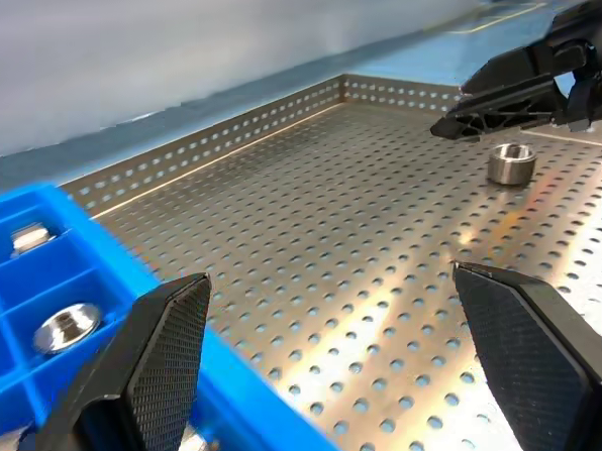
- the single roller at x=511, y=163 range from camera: 0.34 meters
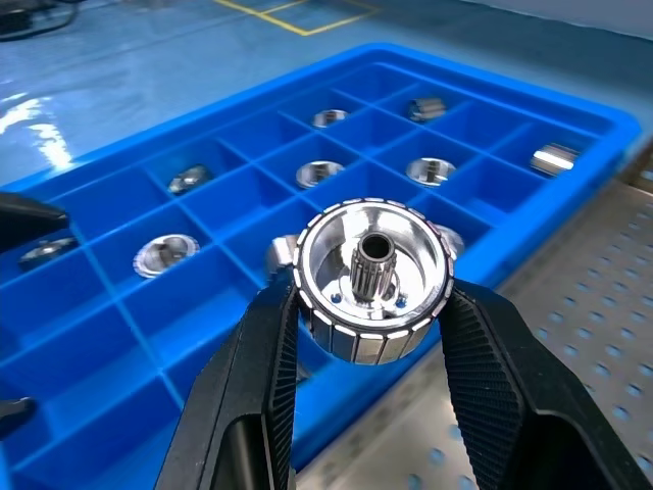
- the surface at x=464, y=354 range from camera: 0.08 meters
